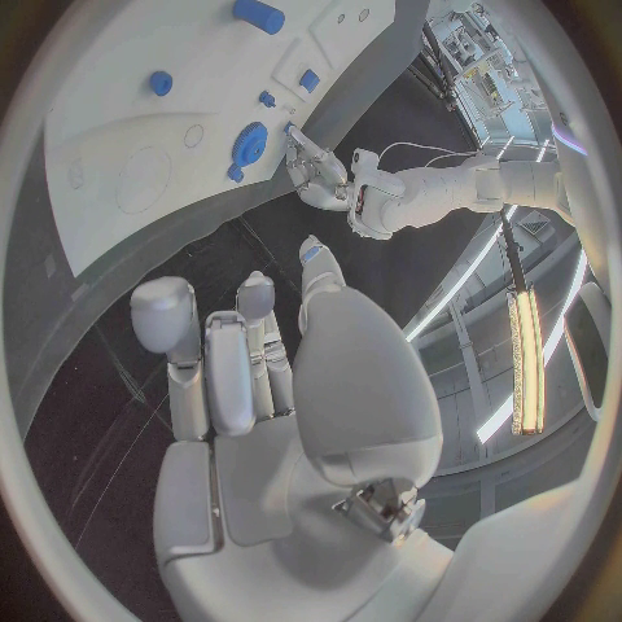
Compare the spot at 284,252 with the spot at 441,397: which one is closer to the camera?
the spot at 284,252
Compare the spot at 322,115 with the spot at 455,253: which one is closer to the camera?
the spot at 322,115
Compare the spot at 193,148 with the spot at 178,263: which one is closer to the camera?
the spot at 193,148
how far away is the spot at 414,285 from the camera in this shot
1023 mm
